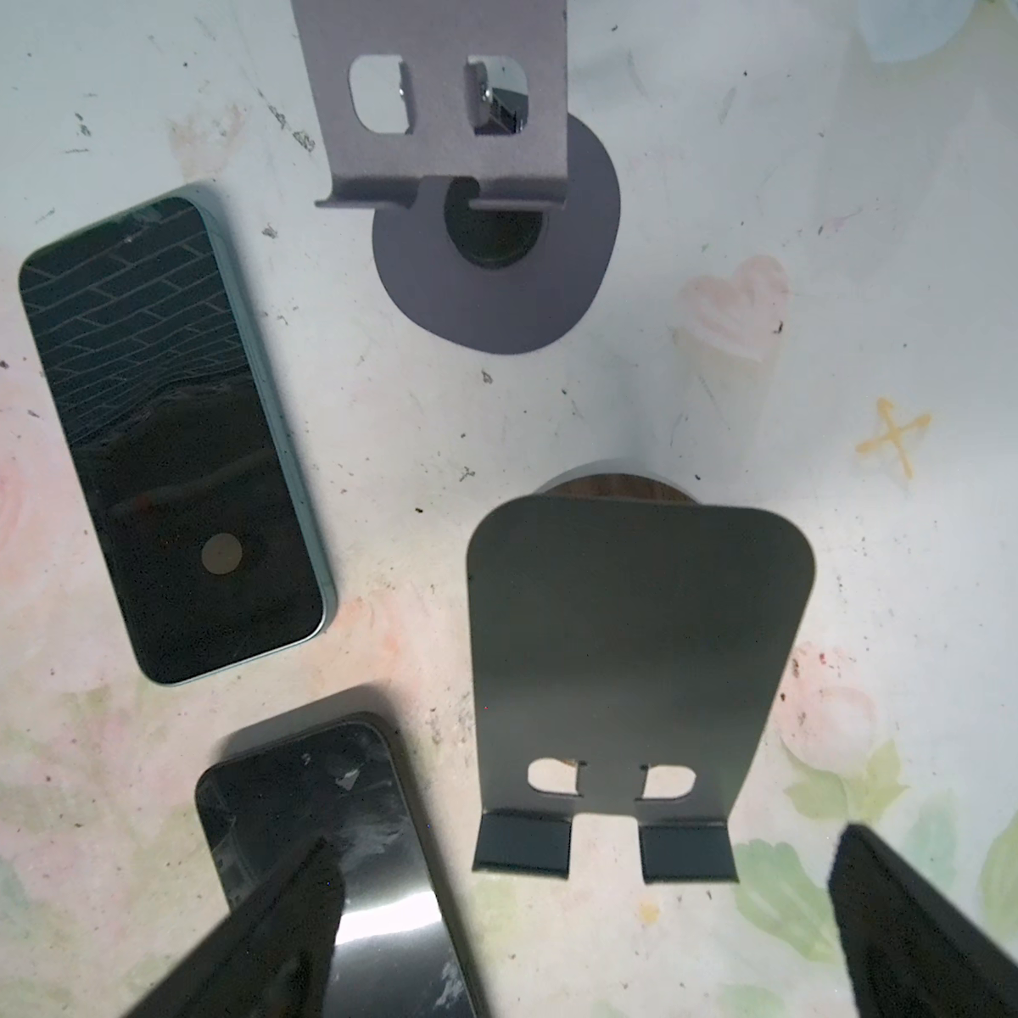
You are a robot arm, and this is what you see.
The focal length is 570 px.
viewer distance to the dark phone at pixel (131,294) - 0.195m.
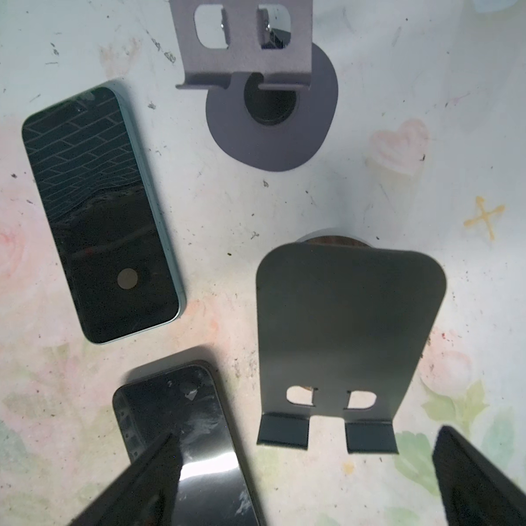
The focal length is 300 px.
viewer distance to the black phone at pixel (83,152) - 0.192m.
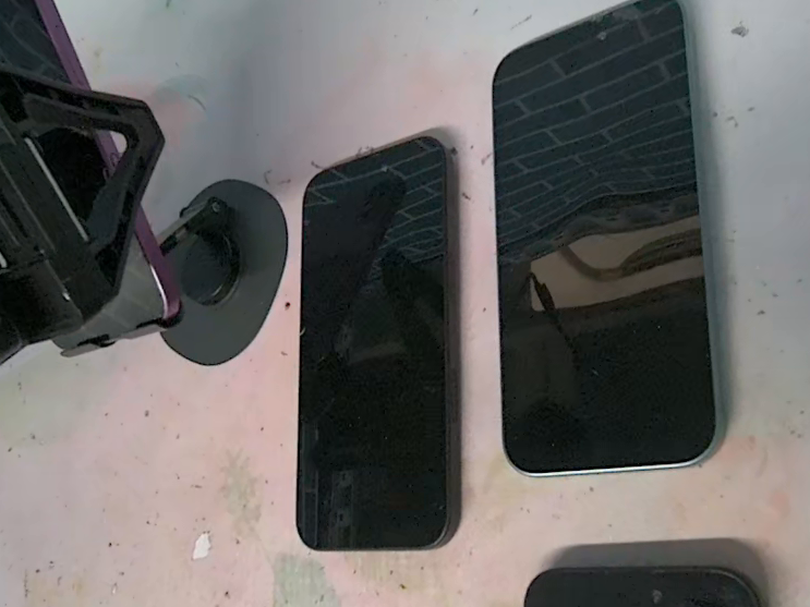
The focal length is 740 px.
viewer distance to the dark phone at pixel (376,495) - 0.277m.
